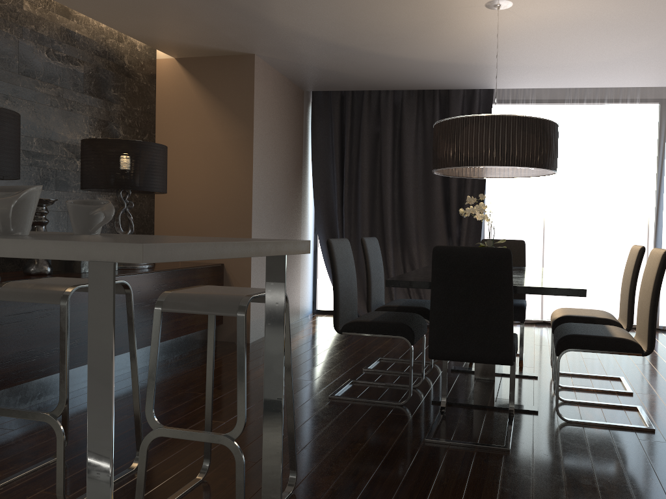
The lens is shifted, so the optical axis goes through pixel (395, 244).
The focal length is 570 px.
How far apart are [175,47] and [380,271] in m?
2.57

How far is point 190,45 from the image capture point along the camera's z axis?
185 inches

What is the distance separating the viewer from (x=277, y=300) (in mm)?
1764

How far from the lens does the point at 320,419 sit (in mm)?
3080

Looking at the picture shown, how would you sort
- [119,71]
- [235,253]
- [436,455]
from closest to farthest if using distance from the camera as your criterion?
[235,253]
[436,455]
[119,71]

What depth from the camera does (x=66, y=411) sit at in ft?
8.24

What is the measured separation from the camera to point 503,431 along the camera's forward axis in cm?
297

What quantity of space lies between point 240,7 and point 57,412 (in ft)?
9.36

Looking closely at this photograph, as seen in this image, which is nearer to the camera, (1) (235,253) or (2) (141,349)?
(1) (235,253)

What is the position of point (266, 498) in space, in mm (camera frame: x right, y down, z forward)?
(-404, 797, 1787)

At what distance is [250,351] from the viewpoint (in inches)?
183

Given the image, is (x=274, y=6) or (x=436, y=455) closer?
(x=436, y=455)

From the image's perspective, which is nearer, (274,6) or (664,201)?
(274,6)

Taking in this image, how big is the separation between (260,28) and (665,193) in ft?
14.5

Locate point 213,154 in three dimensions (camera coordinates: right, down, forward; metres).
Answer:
(-1.61, -0.78, 5.02)

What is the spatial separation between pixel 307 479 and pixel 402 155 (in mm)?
4436

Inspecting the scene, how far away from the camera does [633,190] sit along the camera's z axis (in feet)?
20.3

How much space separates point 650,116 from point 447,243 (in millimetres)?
2564

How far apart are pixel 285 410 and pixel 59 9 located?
328 cm

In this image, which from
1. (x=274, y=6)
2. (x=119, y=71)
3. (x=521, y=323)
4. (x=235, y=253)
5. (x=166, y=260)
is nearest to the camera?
(x=166, y=260)

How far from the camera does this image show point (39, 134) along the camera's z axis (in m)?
3.96

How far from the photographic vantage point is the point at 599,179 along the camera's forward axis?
247 inches

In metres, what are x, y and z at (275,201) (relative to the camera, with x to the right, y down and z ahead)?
(-1.15, -0.40, 5.48)
